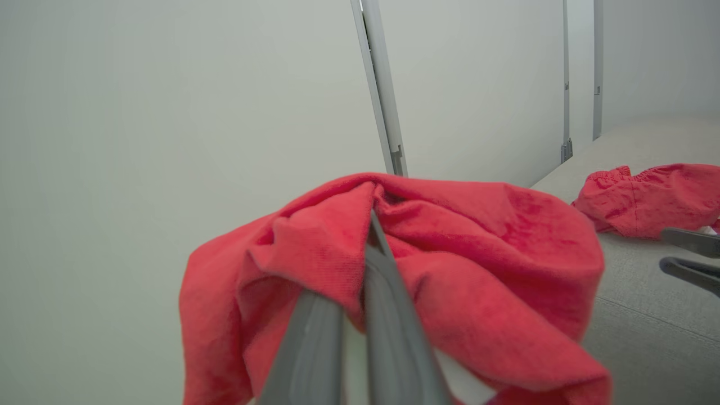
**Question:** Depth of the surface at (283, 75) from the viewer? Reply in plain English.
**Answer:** I'd estimate 55.3 centimetres.

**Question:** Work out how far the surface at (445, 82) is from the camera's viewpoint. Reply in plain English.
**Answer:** Around 82.5 centimetres.

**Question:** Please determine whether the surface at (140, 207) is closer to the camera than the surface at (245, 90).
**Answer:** Yes.

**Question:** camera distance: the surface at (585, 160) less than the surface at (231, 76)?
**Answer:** No.

